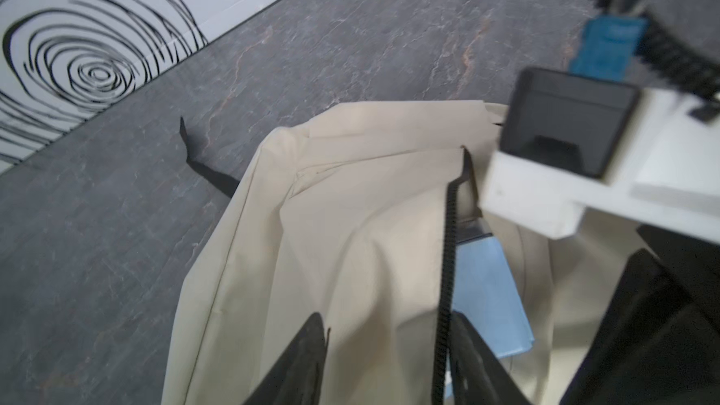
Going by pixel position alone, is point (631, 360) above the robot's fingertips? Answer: no
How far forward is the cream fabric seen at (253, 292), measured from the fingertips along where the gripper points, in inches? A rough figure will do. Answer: 3 inches
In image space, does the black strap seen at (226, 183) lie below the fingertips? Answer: no
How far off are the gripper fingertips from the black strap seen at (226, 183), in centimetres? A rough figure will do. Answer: 27 centimetres
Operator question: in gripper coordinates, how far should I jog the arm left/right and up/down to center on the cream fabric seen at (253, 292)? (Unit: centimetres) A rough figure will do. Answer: left: 10 centimetres, down: 8 centimetres
